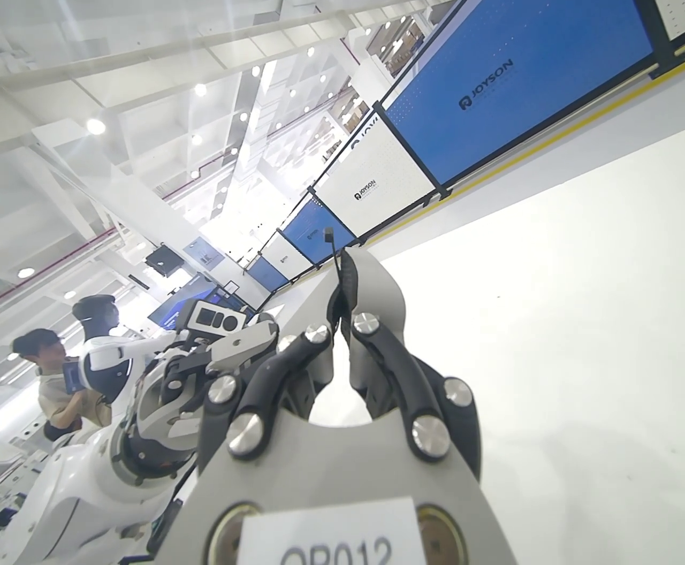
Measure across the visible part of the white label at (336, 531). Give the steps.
Actual span ~ 3.3 cm
Edge pixels: (241, 531), (418, 531)
Span in pixels = 418 - 241 = 177 px
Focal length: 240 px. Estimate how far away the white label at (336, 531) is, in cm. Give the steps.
Depth = focal length * actual span / span in pixels = 240 * 3.3 / 177 = 4.5 cm
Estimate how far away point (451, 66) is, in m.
1.533
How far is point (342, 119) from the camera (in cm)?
555.8
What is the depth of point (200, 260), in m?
3.476
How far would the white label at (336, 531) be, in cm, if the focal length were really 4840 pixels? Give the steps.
Depth = focal length * actual span / span in pixels = 4840 * 3.3 / 177 = 90.2 cm
